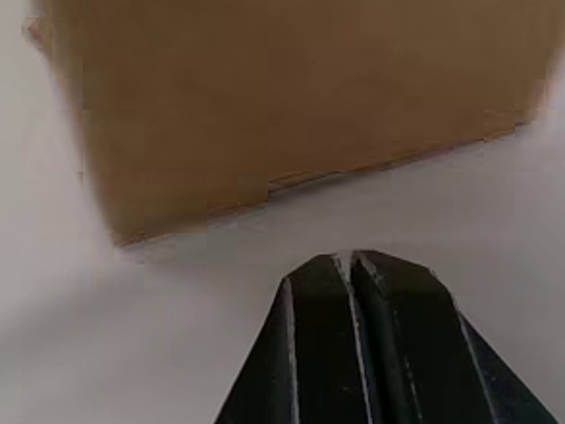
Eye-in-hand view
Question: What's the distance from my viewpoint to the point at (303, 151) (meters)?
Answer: 0.11 m

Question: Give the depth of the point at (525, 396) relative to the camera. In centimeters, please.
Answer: 7 cm

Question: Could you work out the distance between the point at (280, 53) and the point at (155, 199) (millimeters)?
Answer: 27 mm

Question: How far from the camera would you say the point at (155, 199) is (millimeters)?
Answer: 102 mm

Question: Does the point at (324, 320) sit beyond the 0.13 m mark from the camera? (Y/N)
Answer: N

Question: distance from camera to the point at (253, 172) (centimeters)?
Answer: 10 cm

